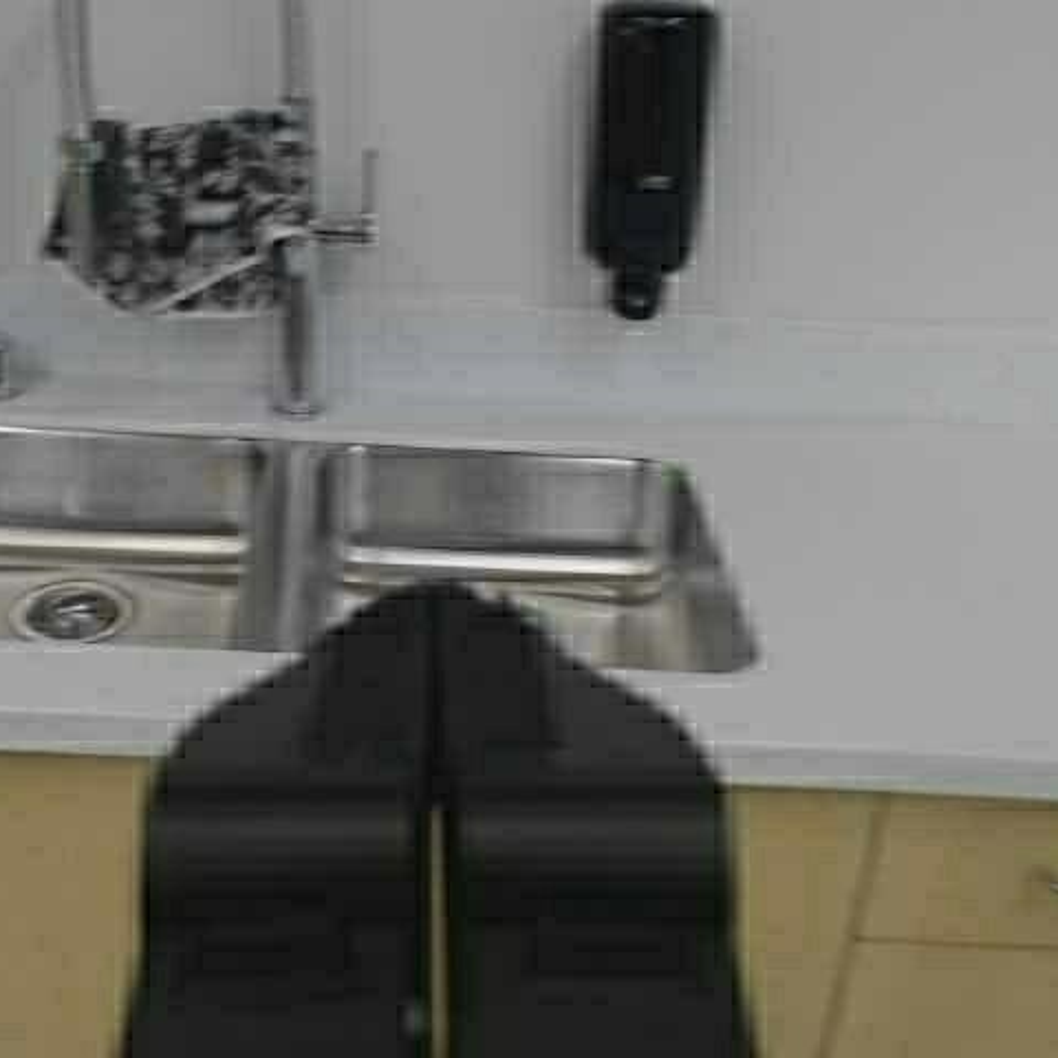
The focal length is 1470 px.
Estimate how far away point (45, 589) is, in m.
1.308
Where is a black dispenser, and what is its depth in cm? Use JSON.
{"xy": [657, 45], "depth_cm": 117.2}
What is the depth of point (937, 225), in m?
1.324
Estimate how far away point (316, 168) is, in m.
1.297
